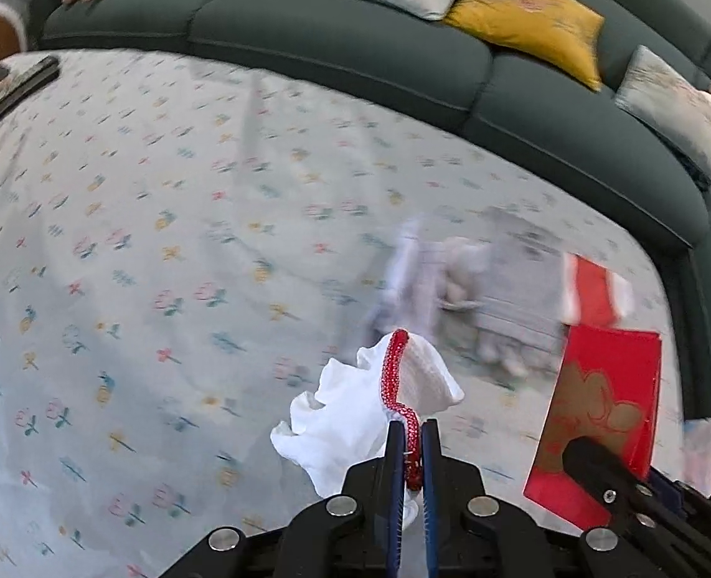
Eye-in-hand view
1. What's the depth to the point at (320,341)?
about 0.248 m
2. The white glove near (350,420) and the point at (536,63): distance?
about 0.979 m
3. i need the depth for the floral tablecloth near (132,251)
about 0.254 m
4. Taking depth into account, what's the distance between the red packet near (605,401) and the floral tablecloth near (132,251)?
about 0.311 m
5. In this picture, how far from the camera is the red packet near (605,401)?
about 0.133 m
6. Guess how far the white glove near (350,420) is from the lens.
about 0.137 m
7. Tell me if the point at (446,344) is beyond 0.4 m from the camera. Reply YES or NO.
NO
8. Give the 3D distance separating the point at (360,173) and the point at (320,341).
about 0.170 m
